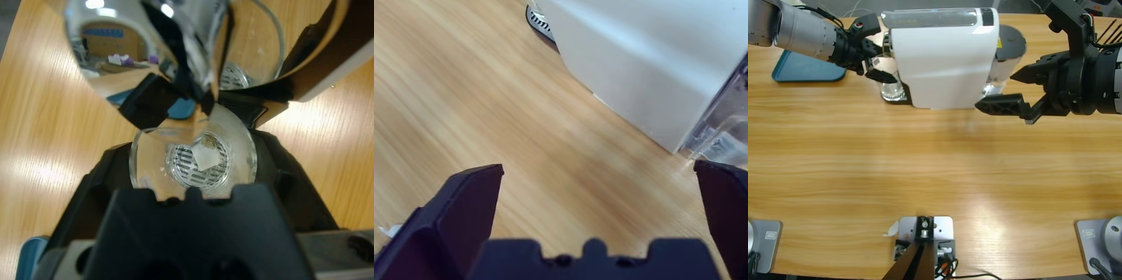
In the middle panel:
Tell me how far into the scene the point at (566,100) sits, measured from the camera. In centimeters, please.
About 34.2 cm from the camera.
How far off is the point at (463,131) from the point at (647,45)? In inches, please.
Just about 10.7 in.
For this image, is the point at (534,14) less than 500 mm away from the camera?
yes
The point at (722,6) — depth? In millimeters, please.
It's about 119 mm away.
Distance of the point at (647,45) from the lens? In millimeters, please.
It's roughly 172 mm from the lens.
